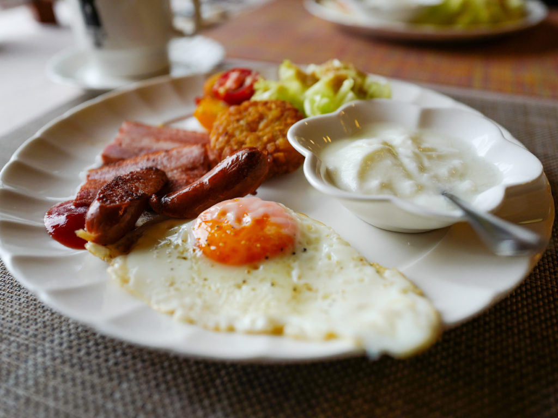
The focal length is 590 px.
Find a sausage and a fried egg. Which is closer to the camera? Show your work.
Sausage: at (216, 184), depth ~ 28.6 cm
Fried egg: at (276, 280), depth ~ 24.6 cm
Comparison: 24.6 < 28.6
Closer: fried egg
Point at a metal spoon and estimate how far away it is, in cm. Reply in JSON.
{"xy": [498, 231], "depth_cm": 23.1}
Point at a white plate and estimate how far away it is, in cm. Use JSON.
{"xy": [95, 80], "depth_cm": 45.3}
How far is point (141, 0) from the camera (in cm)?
42.2
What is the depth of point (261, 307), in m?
0.234
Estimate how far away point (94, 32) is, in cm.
43.0
